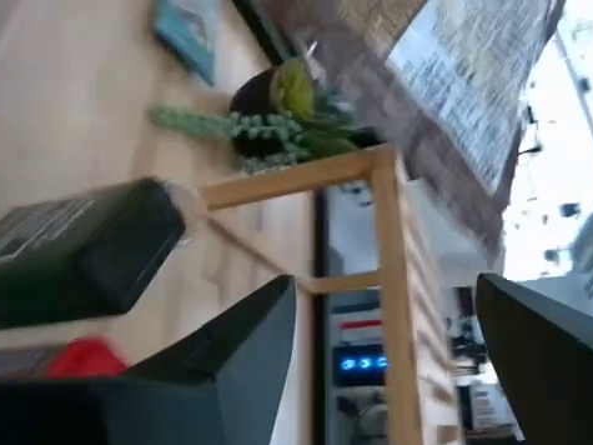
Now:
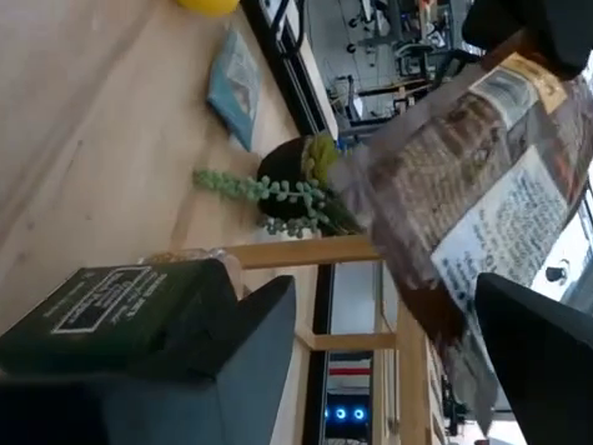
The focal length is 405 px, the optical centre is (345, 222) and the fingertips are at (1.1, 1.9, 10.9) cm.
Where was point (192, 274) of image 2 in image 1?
[123, 196]
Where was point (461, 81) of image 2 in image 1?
out of view
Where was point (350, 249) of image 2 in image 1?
[331, 172]
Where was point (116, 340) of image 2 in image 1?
[36, 263]
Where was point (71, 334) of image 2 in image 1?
out of view
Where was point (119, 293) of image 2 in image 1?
[45, 222]
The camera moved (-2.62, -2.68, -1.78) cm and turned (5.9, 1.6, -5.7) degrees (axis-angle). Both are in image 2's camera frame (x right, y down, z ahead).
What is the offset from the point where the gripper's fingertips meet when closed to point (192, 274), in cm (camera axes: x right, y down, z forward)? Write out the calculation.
In image 1: (123, 196)
Lens distortion: small
Corrected for the turn = (123, 196) rotated by (-5.9, -1.6, 5.7) degrees = (111, 215)
Shift in x = 111 - 192 = -81 px
Pixels from centre = 111 - 345 = -234 px
Depth = (focal length × move right - pixels from centre × move ahead) / shift = (405 × (-2.62) - (-234) × (-1.78)) / (-81) = (-1061.1 - 416.52) / (-81) = -1477.62 / (-81) = 18.2 cm
Right of the camera = (x - centre x) × depth / focal length = (192 - 345) × 18.2 / 405 = -6.9 cm
Down from the camera = (y - centre y) × depth / focal length = (274 - 222) × 18.2 / 405 = 2.3 cm
Offset = (right, down, depth) - fingertips = (-6.9, 2.3, 18.2) - (1.1, 1.9, 10.9) = (-8.0, 0.4, 7.3) cm
Would closing now pinch that exact spot? no
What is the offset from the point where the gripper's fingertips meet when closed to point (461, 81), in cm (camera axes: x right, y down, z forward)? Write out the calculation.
In image 1: out of view, so can't triangulate
Estimated depth ≈ 13.3 cm
Right of the camera = (x - centre x) × depth / focal length = (461 - 345) × 13.3 / 405 = 3.8 cm
Down from the camera = (y - centre y) × depth / focal length = (81 - 222) × 13.3 / 405 = -4.6 cm
Offset = (right, down, depth) - fingertips = (3.8, -4.6, 13.3) - (1.1, 1.9, 10.9) = (2.7, -6.5, 2.4) cm
Would closing now pinch that exact spot? no
